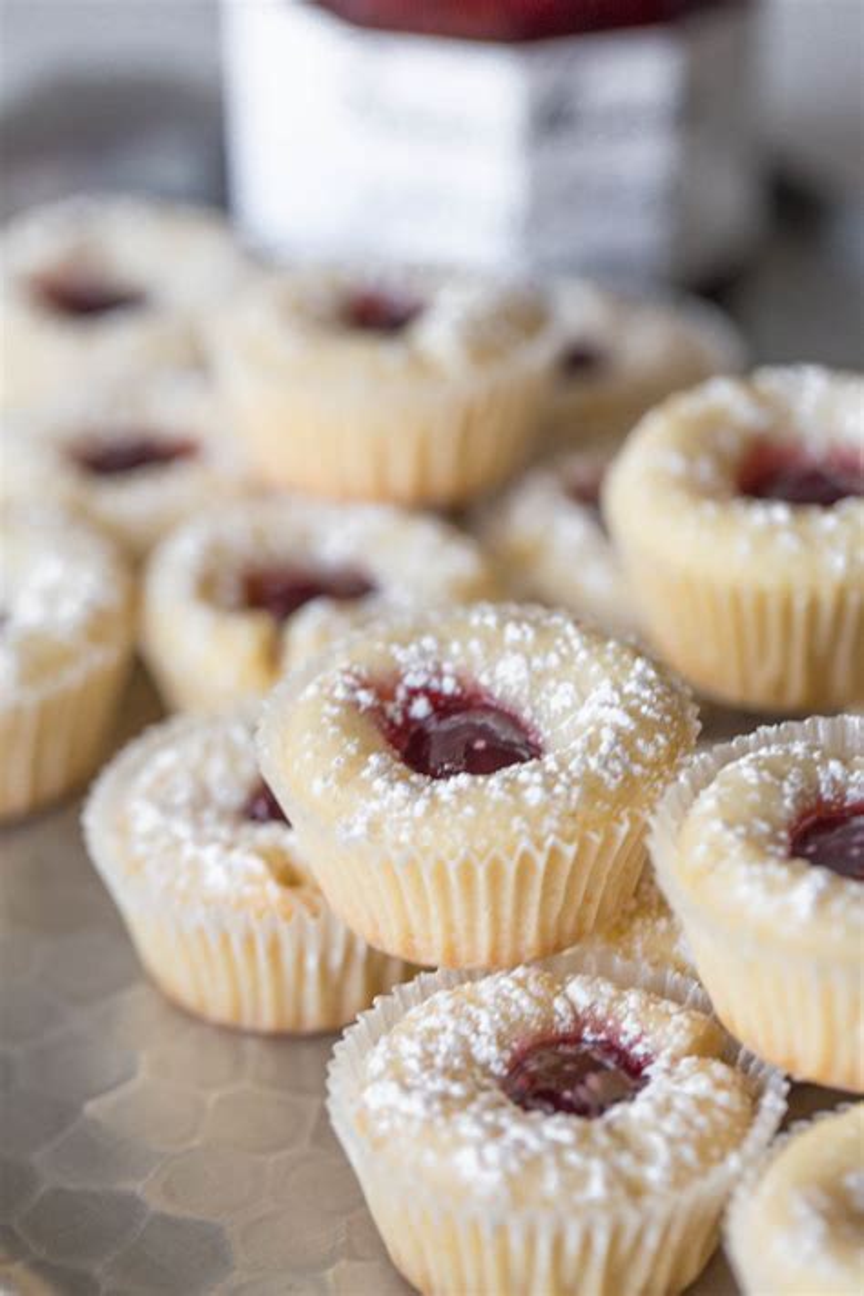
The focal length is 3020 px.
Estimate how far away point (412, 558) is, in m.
0.439
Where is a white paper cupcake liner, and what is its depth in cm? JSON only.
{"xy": [482, 894], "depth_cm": 33.7}
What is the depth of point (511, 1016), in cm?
33.2
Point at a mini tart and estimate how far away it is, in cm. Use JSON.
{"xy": [474, 779], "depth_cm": 33.7}
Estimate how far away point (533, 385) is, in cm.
46.0
